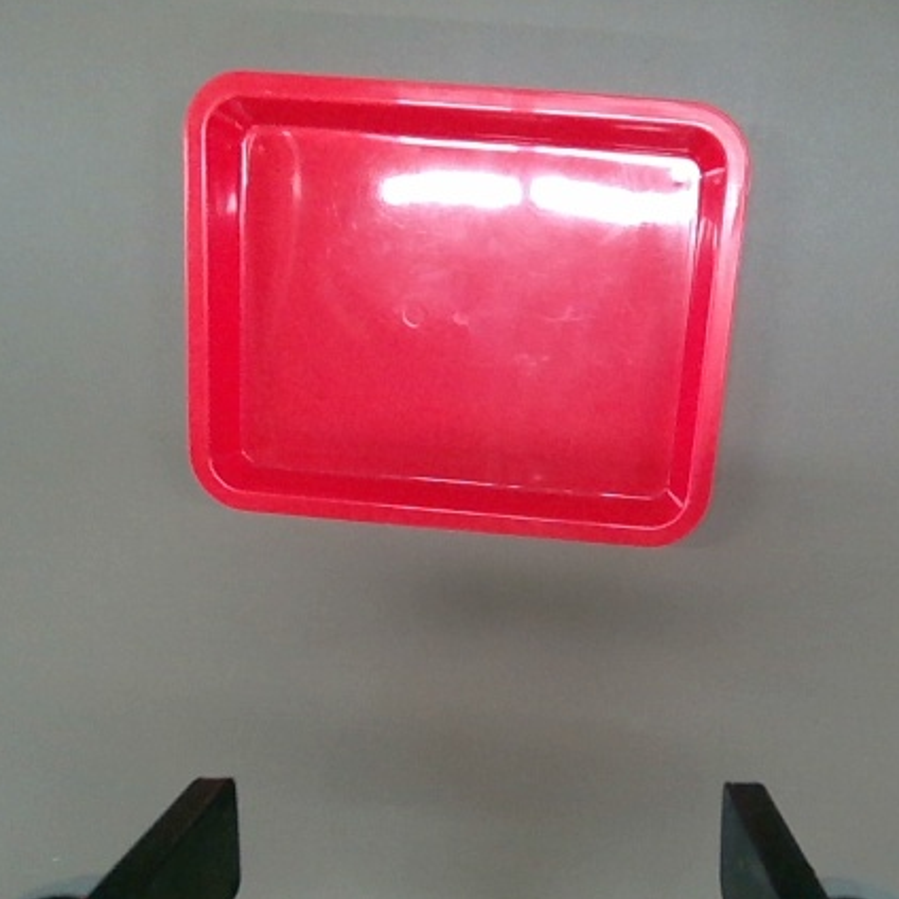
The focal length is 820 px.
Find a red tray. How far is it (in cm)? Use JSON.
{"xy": [465, 289], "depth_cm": 51.7}
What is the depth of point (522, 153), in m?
0.497
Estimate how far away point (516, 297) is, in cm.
51.7
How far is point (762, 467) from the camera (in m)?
0.535
